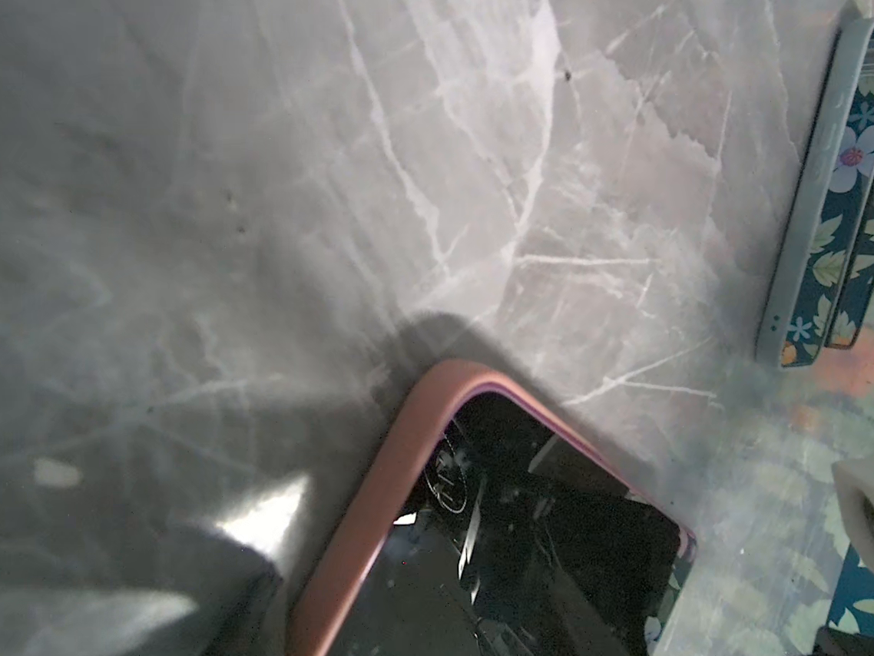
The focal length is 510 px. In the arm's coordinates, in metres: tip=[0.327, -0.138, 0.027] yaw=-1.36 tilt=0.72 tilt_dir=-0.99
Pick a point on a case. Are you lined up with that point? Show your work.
Case: pixel (366, 542)
Where the gripper would land, going straight down: (389, 582)
Gap right in the picture: about -0.004 m
Gap up in the picture: about 0.009 m
Picture right, in the arm's axes = (cos(yaw), sin(yaw)) = (cos(-1.36), sin(-1.36)) = (0.209, -0.978)
Picture up, in the arm's axes = (-sin(yaw), cos(yaw)) = (0.978, 0.209)
Move = gap right * picture right + gap up * picture up = -0.004 * (0.209, -0.978) + 0.009 * (0.978, 0.209) = (0.008, 0.006) m
Goal = tip + move = (0.327, -0.138) + (0.008, 0.006) = (0.335, -0.132) m
Length of the move = sqrt(0.008^2 + 0.006^2) = 0.010 m
Lined up (within 0.02 m)? 0.010 < 0.02, so yes
